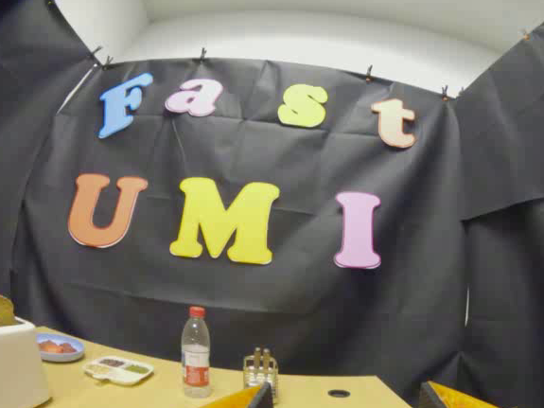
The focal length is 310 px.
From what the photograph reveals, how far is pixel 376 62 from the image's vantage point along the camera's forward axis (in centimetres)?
139.6

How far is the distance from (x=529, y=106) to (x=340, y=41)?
1.175m

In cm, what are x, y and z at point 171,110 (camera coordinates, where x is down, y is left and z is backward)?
(-47.2, 46.2, -122.4)

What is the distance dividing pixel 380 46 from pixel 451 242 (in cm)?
136.4

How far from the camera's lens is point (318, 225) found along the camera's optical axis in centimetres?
106.1

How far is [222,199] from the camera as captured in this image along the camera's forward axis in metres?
1.104

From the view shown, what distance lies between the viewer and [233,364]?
0.890m

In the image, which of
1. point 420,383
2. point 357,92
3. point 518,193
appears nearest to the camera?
point 518,193

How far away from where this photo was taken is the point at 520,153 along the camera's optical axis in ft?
2.377

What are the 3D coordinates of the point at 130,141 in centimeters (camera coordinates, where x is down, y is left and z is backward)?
(-32.1, 62.6, -117.8)

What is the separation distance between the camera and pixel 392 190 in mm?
1067

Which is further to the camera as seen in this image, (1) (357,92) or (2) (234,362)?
(1) (357,92)

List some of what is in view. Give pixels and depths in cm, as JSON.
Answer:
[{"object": "bottle", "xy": [197, 364], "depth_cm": 56.3}]

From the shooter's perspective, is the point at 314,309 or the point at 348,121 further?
the point at 348,121

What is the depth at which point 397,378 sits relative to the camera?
0.823m

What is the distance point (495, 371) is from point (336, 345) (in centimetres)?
55.0

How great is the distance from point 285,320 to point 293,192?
1.690ft

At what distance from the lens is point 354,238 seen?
1.030 metres
